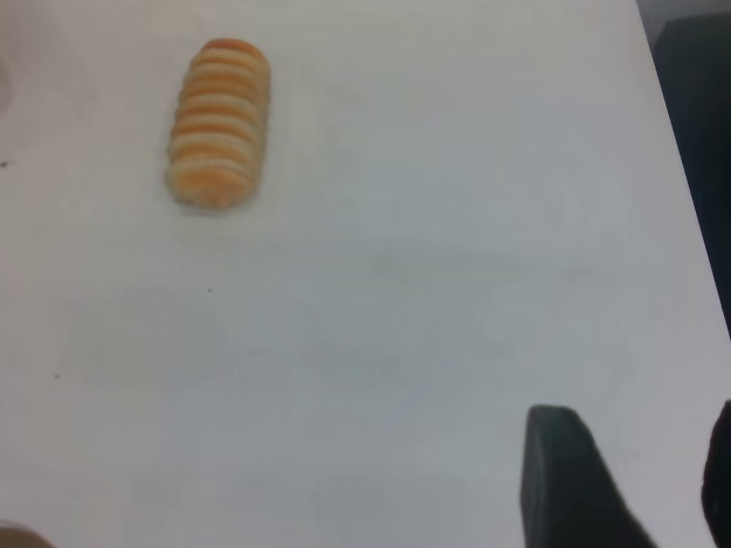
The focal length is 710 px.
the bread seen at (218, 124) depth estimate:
49.5 cm
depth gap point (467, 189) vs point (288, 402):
10.2 cm
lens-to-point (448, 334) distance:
47.7 cm
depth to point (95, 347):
44.4 cm
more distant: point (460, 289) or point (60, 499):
point (460, 289)
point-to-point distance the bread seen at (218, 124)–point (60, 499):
25.9 cm
